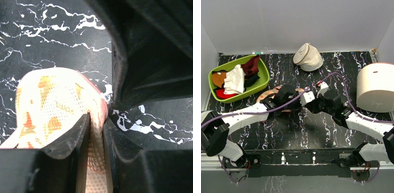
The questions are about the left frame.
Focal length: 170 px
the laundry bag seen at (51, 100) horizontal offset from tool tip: 0.045 metres left.
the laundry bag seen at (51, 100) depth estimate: 0.175 metres.
